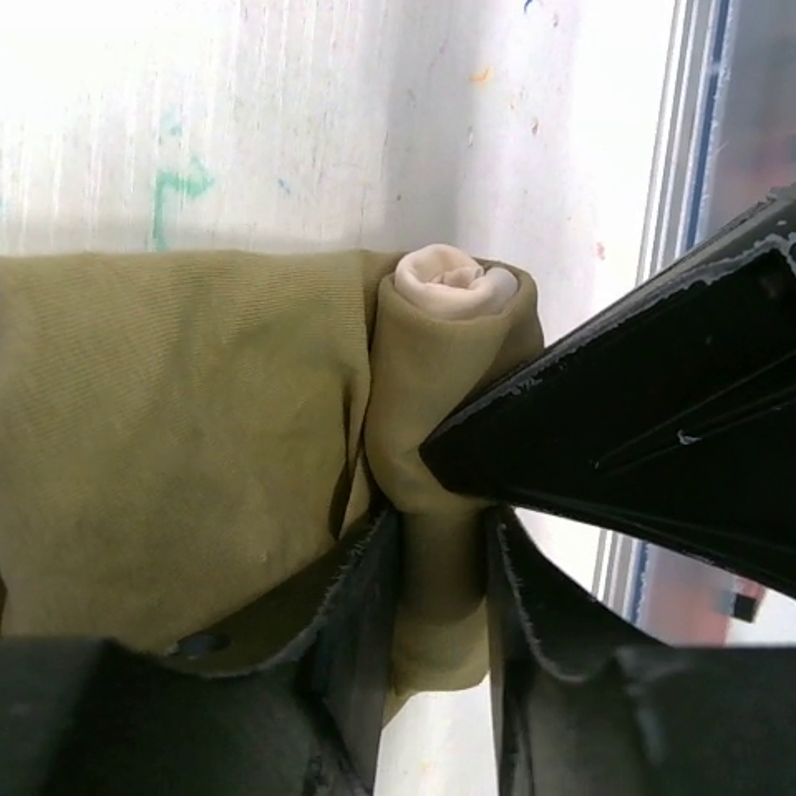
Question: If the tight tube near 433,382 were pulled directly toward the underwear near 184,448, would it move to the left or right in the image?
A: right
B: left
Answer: B

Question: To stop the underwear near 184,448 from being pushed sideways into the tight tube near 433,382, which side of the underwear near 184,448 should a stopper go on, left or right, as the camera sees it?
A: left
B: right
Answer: B

